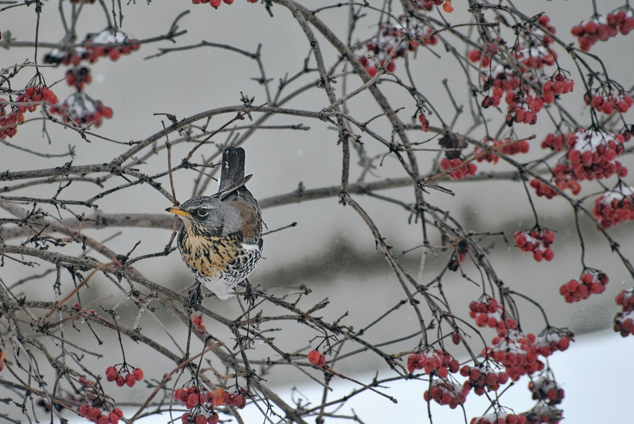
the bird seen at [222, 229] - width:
11 centimeters
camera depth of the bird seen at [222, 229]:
79 centimeters
